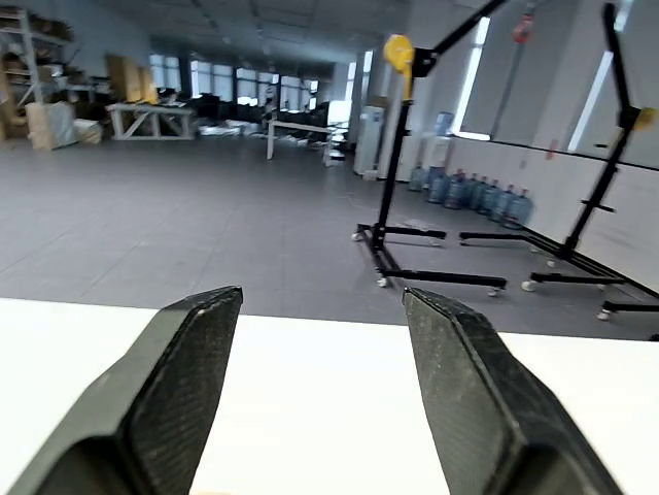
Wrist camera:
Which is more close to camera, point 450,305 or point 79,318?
Point 450,305

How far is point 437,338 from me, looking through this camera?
0.077 m

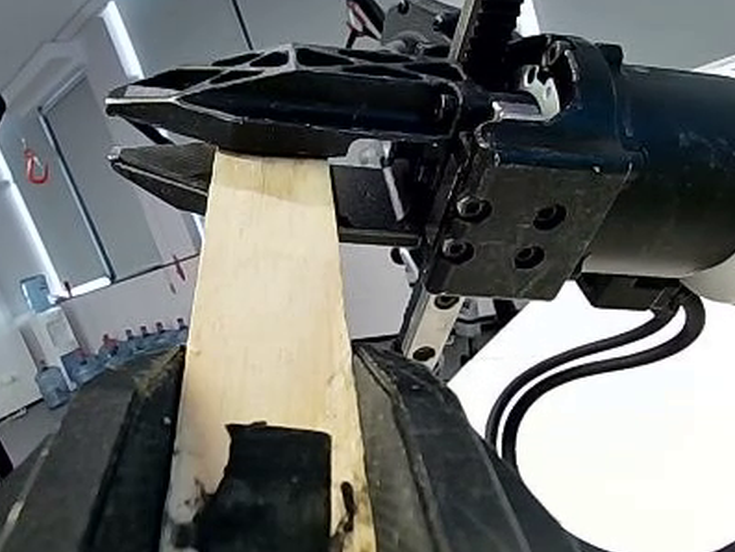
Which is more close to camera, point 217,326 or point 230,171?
Point 217,326

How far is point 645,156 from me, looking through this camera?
0.146 m

